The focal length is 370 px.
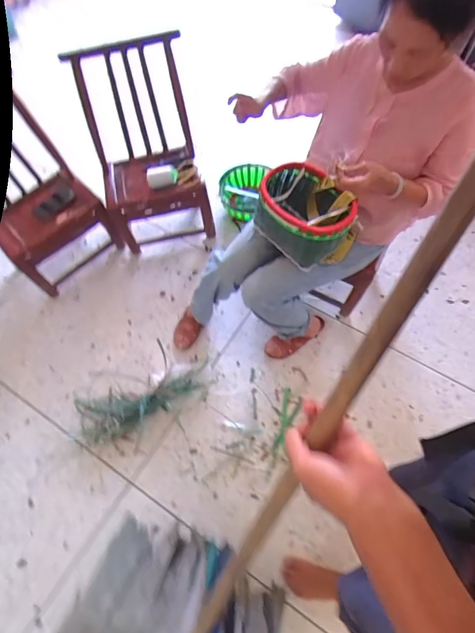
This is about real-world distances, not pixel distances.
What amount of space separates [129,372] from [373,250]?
0.951 meters

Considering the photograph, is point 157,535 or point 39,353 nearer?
point 157,535

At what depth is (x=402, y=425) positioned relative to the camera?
1227 millimetres

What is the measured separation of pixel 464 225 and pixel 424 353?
46.19 inches

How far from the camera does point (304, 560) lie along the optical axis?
105.3cm

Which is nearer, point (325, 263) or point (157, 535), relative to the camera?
point (325, 263)

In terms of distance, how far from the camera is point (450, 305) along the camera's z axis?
4.631 ft

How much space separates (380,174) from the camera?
867 mm

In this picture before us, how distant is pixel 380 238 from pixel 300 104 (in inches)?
19.74

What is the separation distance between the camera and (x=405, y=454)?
1.193 m

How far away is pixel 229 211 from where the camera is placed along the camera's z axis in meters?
1.603

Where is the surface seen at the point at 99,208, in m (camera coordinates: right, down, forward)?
(-0.536, -0.419, 1.427)

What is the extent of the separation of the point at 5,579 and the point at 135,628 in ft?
2.005

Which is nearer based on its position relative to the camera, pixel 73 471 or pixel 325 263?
pixel 325 263

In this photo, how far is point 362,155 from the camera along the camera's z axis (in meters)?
0.939

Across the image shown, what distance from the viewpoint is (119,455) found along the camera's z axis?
1237 millimetres

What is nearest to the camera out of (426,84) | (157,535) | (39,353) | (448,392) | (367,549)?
(367,549)

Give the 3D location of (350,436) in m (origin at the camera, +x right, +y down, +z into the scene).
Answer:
(0.124, 0.132, 0.405)

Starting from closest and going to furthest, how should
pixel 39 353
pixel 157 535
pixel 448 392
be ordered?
pixel 157 535 → pixel 448 392 → pixel 39 353

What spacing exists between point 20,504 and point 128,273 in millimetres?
939

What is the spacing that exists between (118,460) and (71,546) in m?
0.274

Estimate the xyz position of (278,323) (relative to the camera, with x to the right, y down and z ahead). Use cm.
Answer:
(12.7, 2.1, 112.9)

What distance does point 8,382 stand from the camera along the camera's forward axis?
4.546ft
